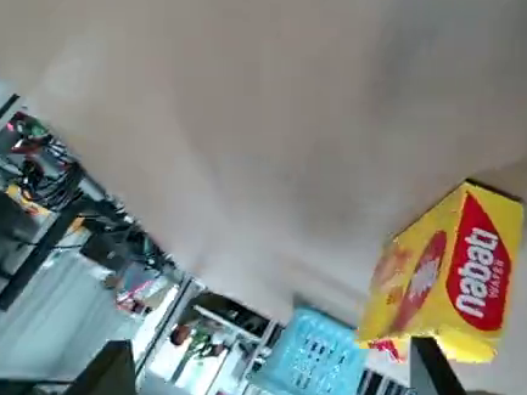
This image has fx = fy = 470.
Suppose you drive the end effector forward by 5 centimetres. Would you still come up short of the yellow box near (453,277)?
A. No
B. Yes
B
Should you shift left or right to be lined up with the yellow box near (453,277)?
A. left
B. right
B
